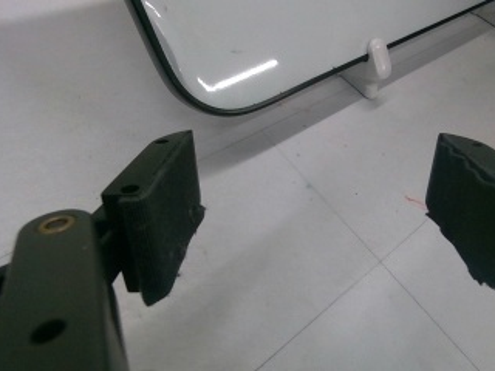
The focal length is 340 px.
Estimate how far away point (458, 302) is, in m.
0.150
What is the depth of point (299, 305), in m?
0.139
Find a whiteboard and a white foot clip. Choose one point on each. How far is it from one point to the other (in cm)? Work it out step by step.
Whiteboard: at (242, 50), depth ≈ 14.8 cm
White foot clip: at (365, 74), depth ≈ 19.9 cm
Gap across the image ≈ 6.6 cm
Depth gap = 19.9 - 14.8 = 5.1 cm
Total distance = √(gap across the image² + depth gap²) = √(6.6² + 5.1²) = 8.3 cm
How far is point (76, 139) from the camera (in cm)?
16.4
